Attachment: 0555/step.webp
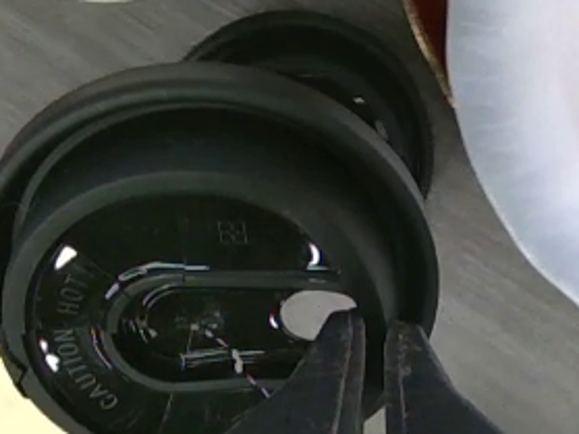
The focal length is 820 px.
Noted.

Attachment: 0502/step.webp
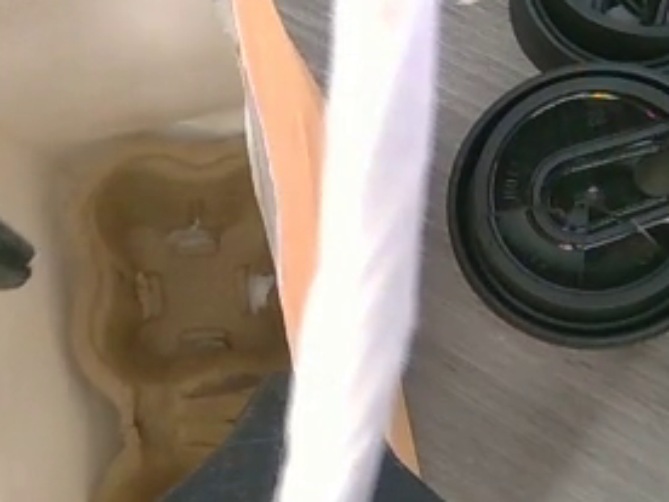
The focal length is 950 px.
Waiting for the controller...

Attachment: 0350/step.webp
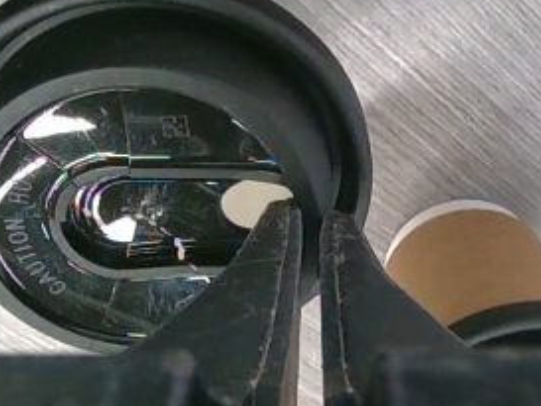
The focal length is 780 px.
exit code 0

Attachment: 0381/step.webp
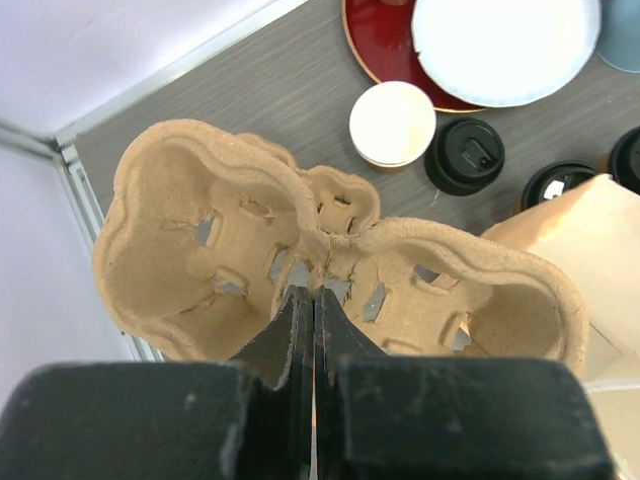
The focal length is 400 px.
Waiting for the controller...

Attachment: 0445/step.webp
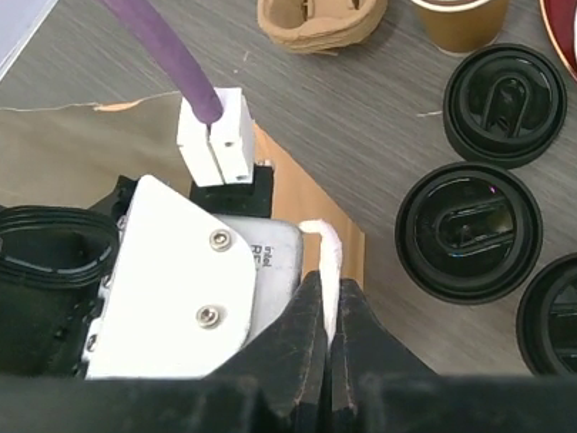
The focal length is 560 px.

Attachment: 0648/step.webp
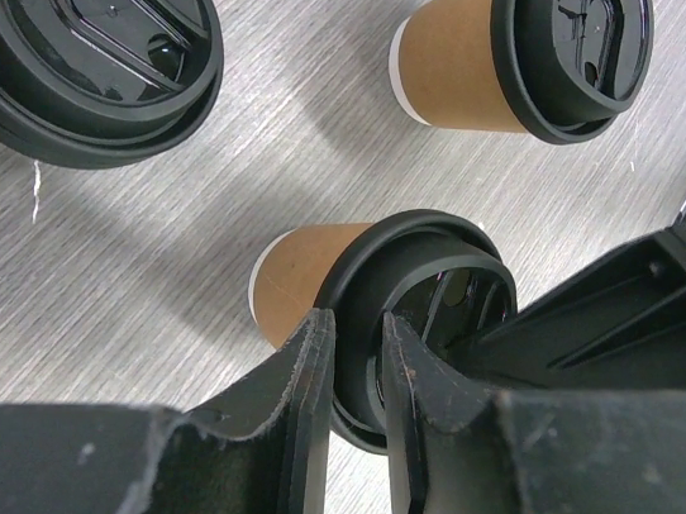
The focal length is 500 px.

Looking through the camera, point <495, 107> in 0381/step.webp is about 500 mm away.
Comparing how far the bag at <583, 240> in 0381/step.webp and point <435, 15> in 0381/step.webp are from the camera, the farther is point <435, 15> in 0381/step.webp.
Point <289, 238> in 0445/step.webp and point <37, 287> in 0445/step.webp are 85 mm apart.
